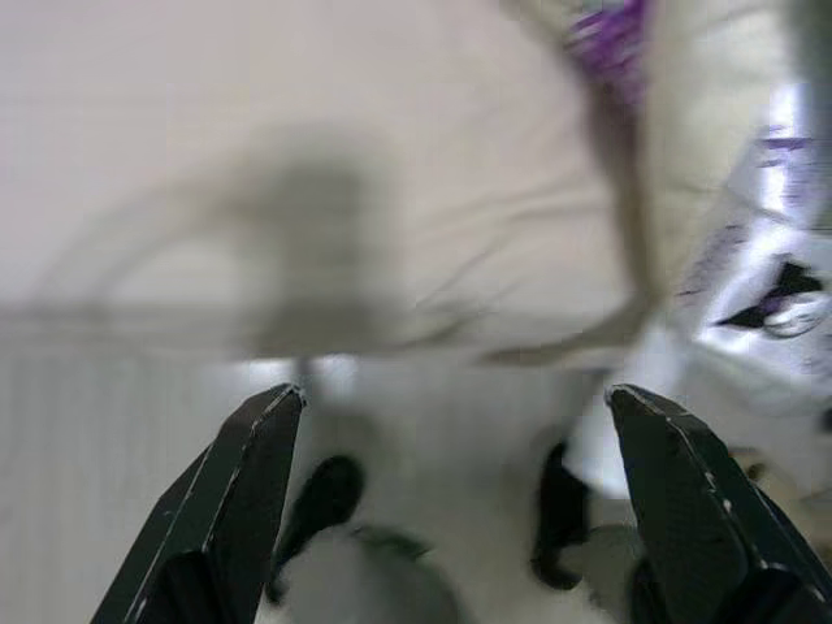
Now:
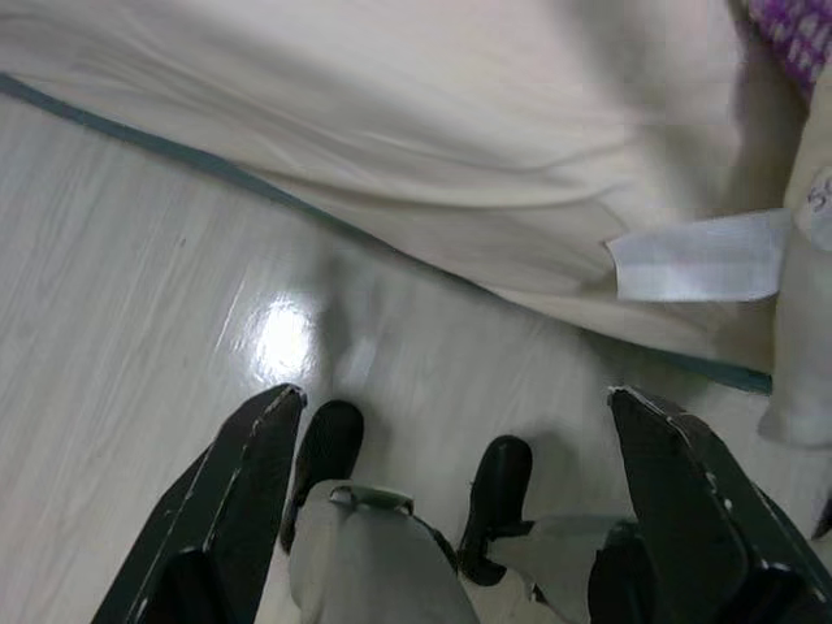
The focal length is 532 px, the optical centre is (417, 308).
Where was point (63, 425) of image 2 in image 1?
[71, 573]
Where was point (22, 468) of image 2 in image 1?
out of view
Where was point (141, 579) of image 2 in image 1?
on the gripper
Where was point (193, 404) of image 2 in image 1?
hidden
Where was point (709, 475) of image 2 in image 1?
on the gripper
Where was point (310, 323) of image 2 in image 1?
hidden
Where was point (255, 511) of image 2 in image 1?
on the gripper
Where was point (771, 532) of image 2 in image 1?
on the gripper
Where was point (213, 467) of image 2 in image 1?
on the gripper
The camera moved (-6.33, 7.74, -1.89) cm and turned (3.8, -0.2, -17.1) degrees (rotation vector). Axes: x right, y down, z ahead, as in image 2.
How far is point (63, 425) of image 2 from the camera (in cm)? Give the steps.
Match in image 1: (71, 573)
Lens distortion: small
With the camera's turn undone = (71, 573) rotated by (-3.8, 0.2, 17.1) degrees = (-6, 499)
Shift in y = 499 - 425 = 74 px
Pixels from centre = 499 - 308 = 191 px
Depth = (focal length × move down - pixels from centre × move ahead) / shift = (532 × 7.74 - 191 × (-1.89)) / 74 = (4117.68 - (-360.99)) / 74 = 4478.67 / 74 = 60.5 cm
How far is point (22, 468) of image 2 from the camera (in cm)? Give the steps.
Match in image 1: out of view, so can't triangulate
Depth by eye ≈ 59.6 cm
